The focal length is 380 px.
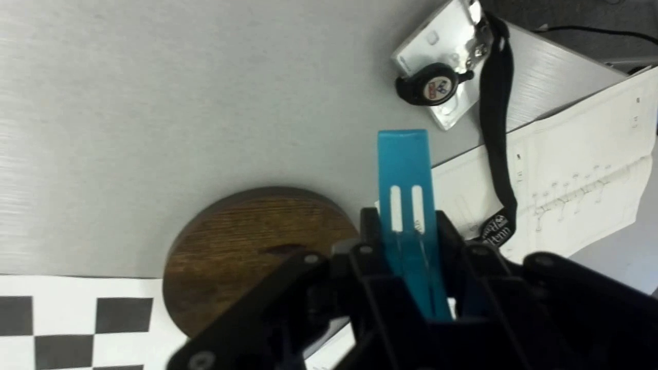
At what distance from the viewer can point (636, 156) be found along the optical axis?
0.40 meters

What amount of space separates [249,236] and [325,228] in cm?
6.0

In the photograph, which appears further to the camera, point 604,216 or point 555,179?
point 604,216

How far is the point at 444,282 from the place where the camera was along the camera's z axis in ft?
0.45

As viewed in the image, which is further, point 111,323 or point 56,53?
point 111,323

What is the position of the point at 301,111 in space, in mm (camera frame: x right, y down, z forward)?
(-20, -53, 266)

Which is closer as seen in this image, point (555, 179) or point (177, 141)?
point (177, 141)

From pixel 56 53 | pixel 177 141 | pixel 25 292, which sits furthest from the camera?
pixel 25 292

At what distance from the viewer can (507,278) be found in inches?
4.07

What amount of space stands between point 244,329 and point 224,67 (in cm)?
18.8

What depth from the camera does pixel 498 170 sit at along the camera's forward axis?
340 mm

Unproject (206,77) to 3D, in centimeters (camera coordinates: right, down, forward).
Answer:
(-7.7, -6.8, 23.7)

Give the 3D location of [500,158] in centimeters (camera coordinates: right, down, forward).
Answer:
(15.1, -2.5, 33.2)

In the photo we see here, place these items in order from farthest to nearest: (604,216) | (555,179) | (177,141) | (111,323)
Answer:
(604,216) > (555,179) > (111,323) > (177,141)

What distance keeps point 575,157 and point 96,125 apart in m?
0.41

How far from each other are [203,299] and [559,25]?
1254 mm

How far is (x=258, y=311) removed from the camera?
97mm

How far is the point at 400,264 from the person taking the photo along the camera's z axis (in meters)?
0.14

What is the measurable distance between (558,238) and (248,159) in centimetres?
36.8

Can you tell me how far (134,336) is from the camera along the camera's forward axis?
32.1cm

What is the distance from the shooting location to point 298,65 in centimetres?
25.0

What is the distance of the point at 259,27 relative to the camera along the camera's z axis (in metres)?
0.23

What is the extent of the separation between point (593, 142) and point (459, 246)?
0.33 metres
